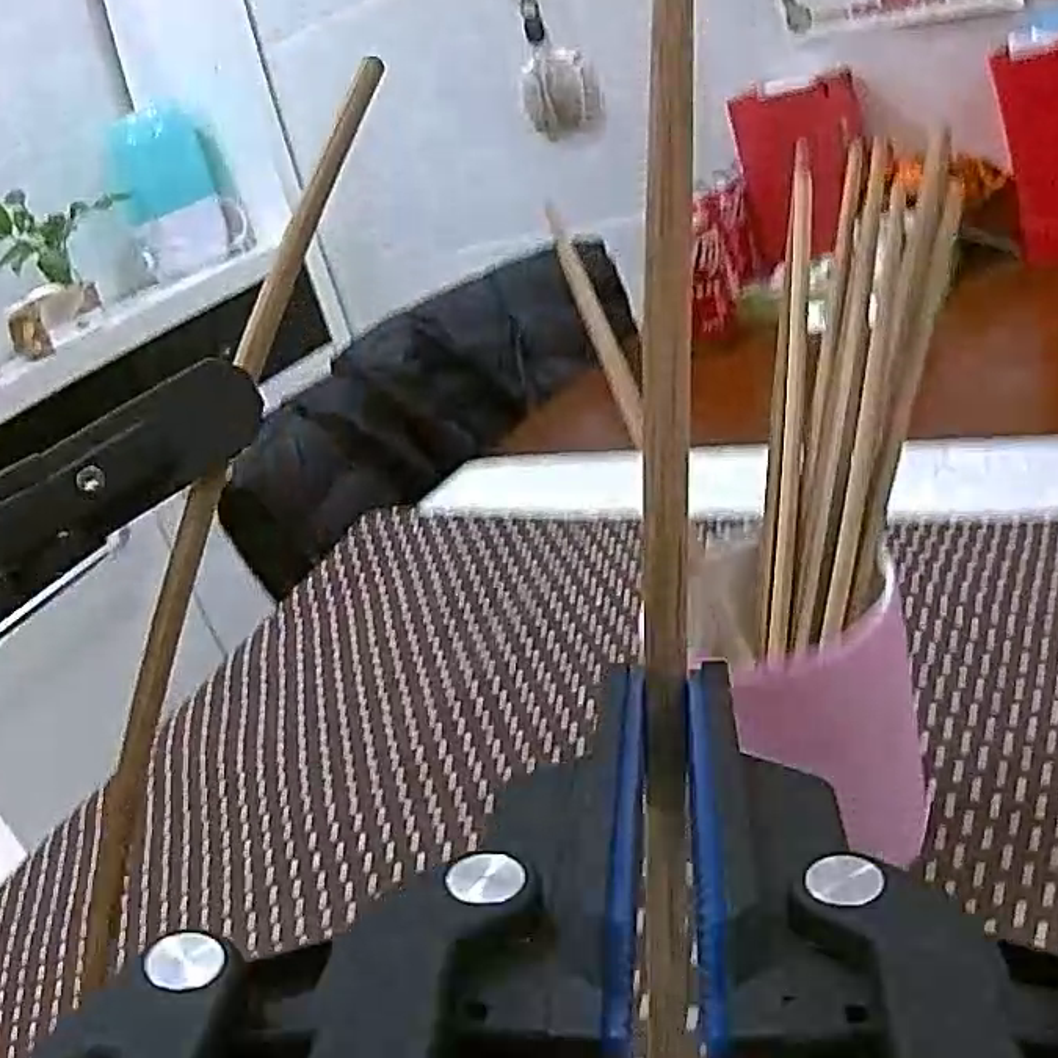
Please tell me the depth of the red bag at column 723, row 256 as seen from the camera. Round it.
around 88 cm
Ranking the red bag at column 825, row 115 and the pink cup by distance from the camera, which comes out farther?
the red bag
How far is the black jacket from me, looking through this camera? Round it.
around 85 cm
